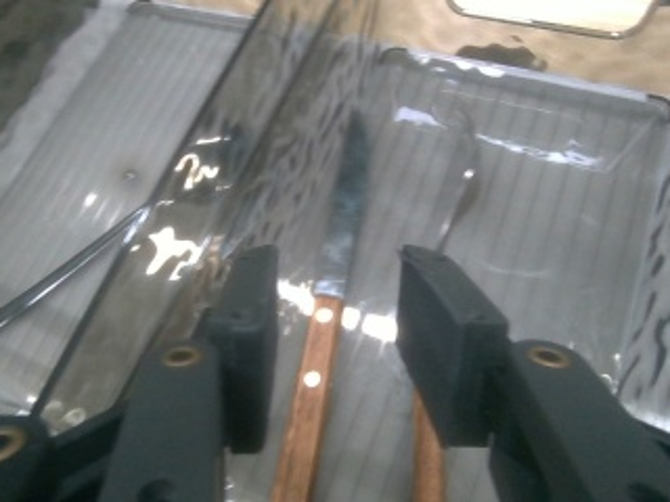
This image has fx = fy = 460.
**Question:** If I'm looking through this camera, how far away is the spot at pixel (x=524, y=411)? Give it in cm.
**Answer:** Roughly 6.3cm.

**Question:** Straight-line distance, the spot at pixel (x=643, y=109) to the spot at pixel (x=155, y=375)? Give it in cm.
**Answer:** Close to 26.1cm.

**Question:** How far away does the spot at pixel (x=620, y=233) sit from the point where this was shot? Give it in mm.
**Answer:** I'd say 214mm.

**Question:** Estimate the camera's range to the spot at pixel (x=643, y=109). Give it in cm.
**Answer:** I'd estimate 23.5cm.

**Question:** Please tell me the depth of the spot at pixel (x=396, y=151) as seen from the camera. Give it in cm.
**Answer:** Maybe 24.3cm.

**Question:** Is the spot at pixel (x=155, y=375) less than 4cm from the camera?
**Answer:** No

